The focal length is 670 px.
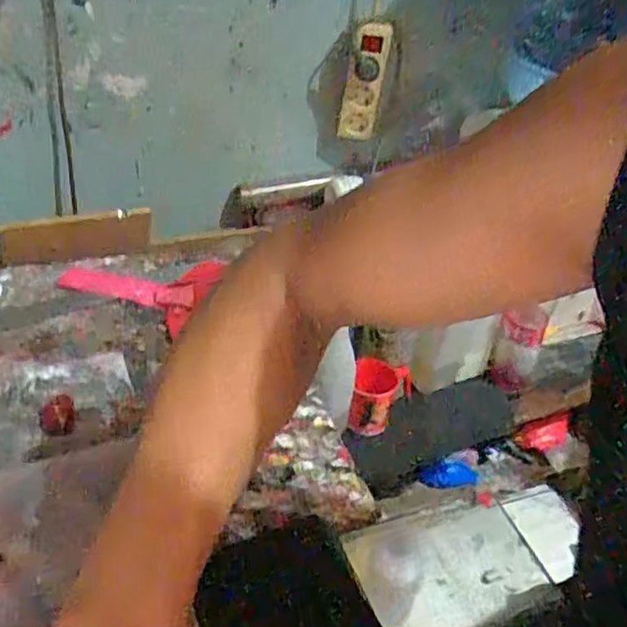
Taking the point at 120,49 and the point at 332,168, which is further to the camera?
the point at 332,168

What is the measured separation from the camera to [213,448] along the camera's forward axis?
0.339m

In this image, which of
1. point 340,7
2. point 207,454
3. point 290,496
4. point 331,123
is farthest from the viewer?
point 331,123

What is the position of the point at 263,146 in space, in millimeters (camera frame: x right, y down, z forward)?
(-87, -287, 1143)

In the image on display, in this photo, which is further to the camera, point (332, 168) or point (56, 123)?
point (332, 168)

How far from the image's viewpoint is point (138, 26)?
32.07 inches

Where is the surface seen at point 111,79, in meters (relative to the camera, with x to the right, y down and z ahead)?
(-0.281, -0.325, 0.919)

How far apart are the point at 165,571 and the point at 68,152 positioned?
0.907 metres

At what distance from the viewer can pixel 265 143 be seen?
1147mm

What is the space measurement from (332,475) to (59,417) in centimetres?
23.3

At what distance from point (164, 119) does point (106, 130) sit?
0.312 feet

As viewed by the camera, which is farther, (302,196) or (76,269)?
(302,196)

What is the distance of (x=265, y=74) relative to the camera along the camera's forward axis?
957 mm

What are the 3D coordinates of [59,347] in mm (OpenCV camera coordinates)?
(-247, 33, 644)

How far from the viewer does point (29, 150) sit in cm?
99.6

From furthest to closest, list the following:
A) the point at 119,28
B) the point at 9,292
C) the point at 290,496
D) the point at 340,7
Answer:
1. the point at 340,7
2. the point at 119,28
3. the point at 9,292
4. the point at 290,496

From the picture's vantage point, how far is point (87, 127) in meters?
1.021

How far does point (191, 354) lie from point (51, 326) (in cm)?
34.9

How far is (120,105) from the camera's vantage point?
3.306ft

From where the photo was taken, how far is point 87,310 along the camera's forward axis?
2.194ft

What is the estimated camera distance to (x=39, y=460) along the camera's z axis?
20.83 inches

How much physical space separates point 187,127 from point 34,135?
24.0 cm

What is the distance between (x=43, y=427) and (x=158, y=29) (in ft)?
1.790
